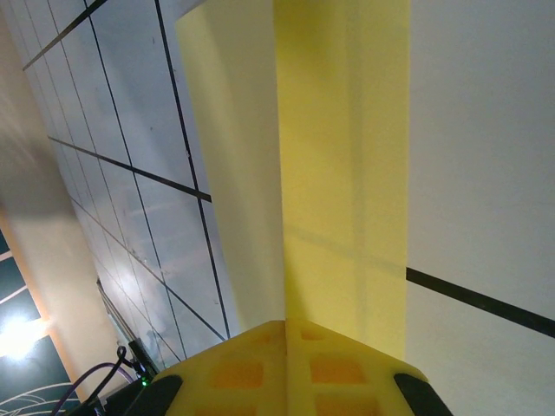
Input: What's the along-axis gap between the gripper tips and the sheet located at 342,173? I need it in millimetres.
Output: 19 millimetres
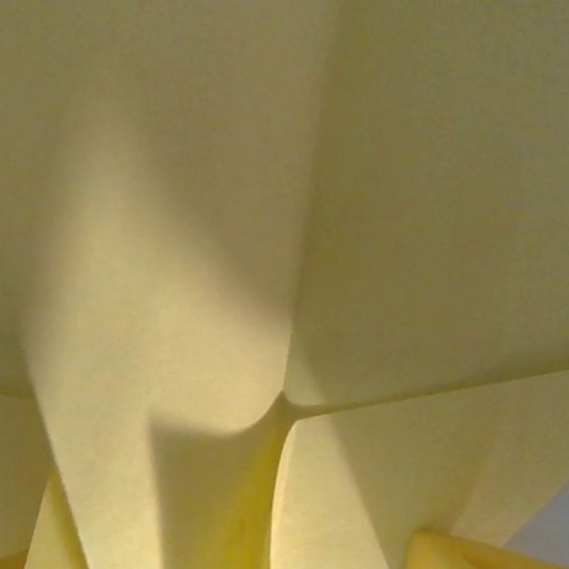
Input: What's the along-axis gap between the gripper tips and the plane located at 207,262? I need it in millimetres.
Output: 7 millimetres
